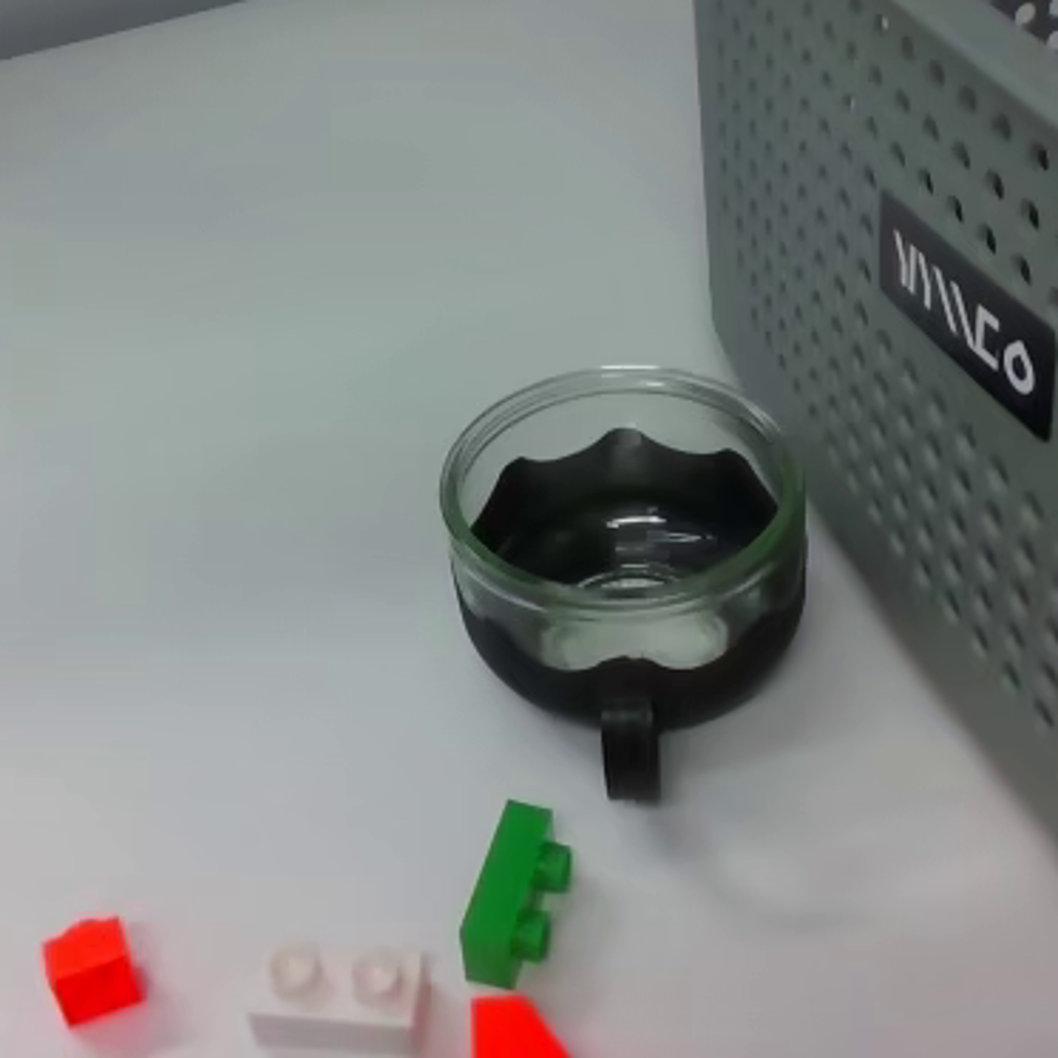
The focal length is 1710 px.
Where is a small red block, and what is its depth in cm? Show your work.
Pixel: (92, 974)
Edges: (49, 983), (127, 957)
Apparent size = √((127 − 49)² + (983 − 957)²) = 82 px
True size ≈ 1.5 cm
Distance = focal length × true size / apparent size = 1710 × 1.5 / 82 = 31.3 cm
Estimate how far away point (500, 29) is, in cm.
62.9
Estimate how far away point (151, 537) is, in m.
0.44
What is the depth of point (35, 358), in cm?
51.0
